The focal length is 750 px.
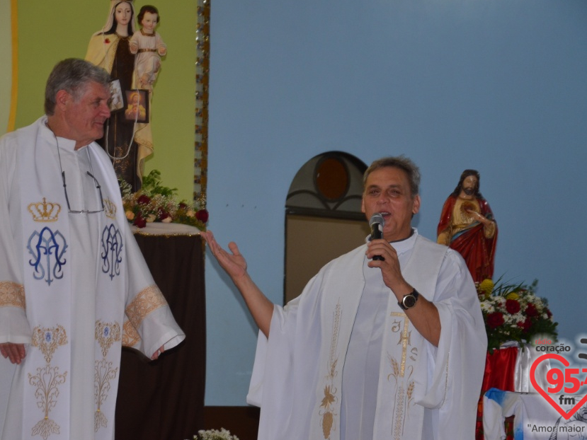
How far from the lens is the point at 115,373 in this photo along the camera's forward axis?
12.6ft

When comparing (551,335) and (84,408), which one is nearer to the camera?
(84,408)

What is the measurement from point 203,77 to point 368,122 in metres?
2.15

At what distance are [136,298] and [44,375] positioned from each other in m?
0.66

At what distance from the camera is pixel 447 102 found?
31.5 ft

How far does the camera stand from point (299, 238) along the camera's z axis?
8.87 metres

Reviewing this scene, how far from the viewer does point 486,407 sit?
705 centimetres

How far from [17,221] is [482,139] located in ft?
24.0

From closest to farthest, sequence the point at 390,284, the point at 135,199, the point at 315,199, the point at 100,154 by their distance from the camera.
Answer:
the point at 390,284
the point at 100,154
the point at 135,199
the point at 315,199

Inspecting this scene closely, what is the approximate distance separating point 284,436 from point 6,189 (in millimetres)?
1893

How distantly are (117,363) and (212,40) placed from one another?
16.9 ft

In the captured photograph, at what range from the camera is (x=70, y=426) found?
3.54 meters

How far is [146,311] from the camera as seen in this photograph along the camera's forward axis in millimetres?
3943

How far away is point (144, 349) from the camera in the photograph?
12.9 ft

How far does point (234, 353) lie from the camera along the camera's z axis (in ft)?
26.4

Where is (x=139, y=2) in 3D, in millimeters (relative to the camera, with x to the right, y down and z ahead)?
(-1607, -2277, 7881)

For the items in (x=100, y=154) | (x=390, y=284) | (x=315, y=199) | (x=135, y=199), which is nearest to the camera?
(x=390, y=284)

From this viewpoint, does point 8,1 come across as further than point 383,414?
Yes

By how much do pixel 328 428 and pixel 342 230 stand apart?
215 inches

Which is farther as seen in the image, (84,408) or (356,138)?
(356,138)

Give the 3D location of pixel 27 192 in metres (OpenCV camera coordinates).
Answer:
(-1.29, -0.13, 3.65)

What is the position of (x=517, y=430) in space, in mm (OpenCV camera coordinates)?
(2105, 1981, 7076)

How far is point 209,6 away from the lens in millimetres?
8225
